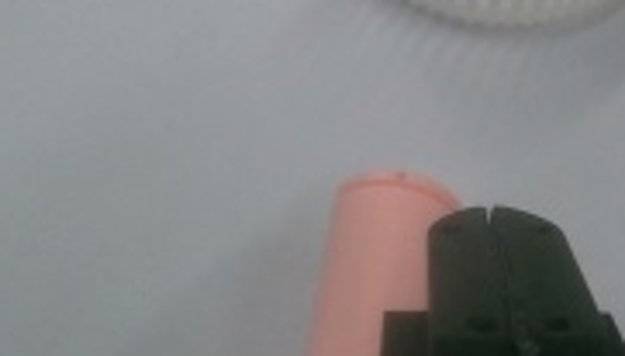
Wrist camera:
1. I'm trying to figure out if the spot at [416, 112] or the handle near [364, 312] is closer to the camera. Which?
handle near [364, 312]
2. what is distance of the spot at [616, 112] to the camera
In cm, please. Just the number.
22.5
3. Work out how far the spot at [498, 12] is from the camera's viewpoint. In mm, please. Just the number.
236
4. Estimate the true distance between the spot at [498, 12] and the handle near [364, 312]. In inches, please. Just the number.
5.1
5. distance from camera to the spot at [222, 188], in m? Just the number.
0.211
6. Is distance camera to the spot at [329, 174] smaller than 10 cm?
No
